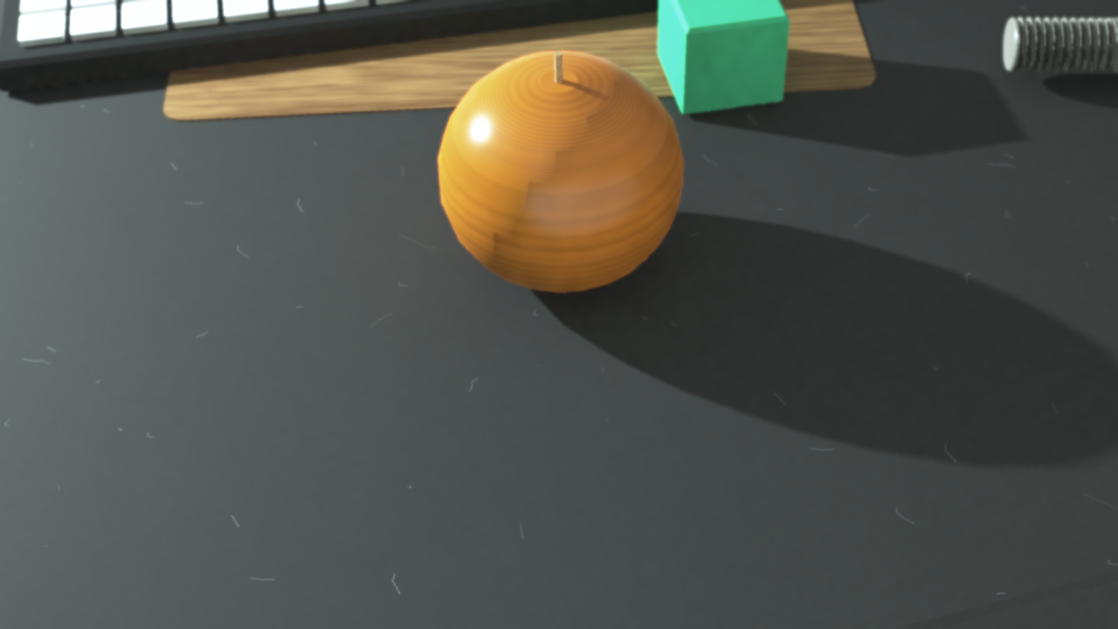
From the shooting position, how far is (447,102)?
602mm

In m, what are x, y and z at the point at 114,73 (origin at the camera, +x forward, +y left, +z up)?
(0.614, 0.166, 0.090)

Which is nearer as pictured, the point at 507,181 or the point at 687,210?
the point at 507,181

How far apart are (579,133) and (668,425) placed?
9.1 centimetres

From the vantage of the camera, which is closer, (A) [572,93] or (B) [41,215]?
(A) [572,93]

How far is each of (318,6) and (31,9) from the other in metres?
0.109

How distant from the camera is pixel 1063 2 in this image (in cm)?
64.1

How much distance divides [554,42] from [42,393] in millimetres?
238

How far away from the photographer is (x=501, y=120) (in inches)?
19.20

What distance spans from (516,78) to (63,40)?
0.683 feet

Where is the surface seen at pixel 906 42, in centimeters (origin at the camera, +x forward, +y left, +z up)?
(62.4, -13.2, 10.4)

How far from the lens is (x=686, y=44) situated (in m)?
0.571

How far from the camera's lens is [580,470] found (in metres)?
0.477

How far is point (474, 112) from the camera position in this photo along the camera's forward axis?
1.627 ft

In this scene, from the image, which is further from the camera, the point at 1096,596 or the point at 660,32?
the point at 660,32

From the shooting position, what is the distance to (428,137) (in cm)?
58.9

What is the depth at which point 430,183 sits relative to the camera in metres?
0.571
